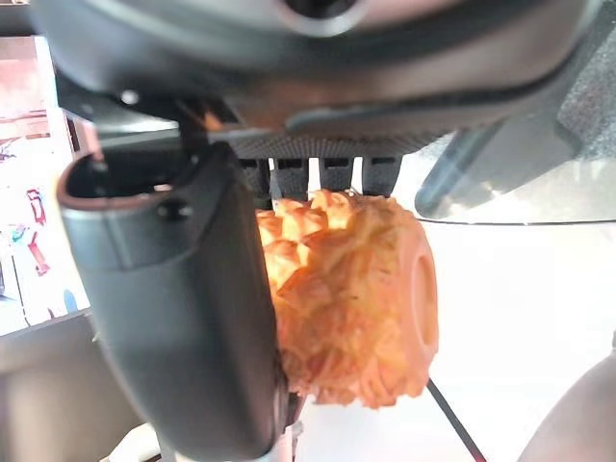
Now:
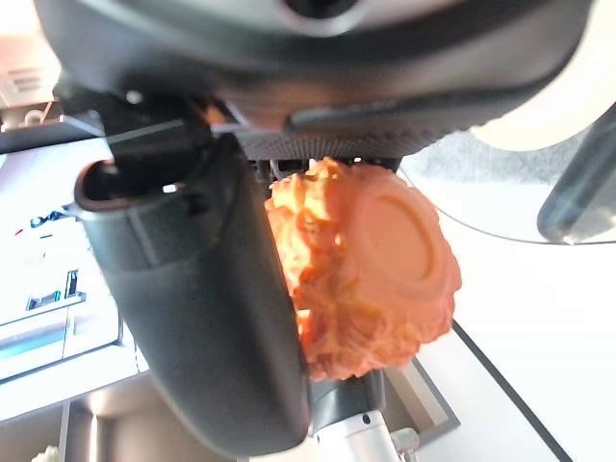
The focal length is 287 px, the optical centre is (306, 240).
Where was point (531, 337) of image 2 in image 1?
hidden
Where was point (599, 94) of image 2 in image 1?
hidden
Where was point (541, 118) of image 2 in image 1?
hidden
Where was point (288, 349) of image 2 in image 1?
on the gripper
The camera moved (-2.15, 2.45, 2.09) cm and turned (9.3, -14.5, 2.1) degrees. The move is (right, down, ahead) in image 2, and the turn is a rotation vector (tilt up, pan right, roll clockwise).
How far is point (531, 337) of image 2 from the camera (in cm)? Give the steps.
In image 1: hidden, so can't triangulate
Estimated depth ≈ 72.1 cm
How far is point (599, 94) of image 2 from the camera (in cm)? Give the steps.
In image 1: hidden, so can't triangulate
Estimated depth ≈ 22.5 cm
